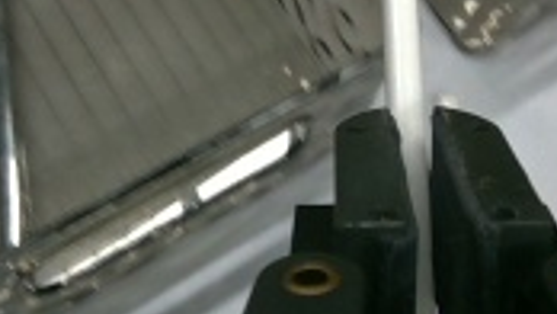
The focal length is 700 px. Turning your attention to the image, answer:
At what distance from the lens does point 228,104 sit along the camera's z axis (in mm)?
251

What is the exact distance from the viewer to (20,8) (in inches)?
10.24

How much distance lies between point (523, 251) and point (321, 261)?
22 mm

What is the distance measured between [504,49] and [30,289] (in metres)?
0.19

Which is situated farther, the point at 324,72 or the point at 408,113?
the point at 324,72

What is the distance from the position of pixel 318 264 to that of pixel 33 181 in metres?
0.19

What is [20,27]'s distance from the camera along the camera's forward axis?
0.845ft

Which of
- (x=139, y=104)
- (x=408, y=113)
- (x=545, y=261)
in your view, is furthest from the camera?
(x=139, y=104)

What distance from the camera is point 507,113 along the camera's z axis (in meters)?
0.26

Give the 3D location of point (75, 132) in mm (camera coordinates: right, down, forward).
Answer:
(-68, -9, 245)

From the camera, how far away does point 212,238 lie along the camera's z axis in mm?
236

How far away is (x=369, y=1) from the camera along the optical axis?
0.20 meters

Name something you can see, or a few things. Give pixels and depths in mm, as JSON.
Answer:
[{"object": "stick", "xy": [404, 4], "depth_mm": 100}]

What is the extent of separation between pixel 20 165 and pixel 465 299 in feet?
0.63

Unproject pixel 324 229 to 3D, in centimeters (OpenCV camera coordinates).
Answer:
(0.6, 0.9, 8.9)

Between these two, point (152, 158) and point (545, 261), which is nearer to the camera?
point (545, 261)

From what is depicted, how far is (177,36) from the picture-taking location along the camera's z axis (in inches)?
10.22

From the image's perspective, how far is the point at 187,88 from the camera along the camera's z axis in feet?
0.83
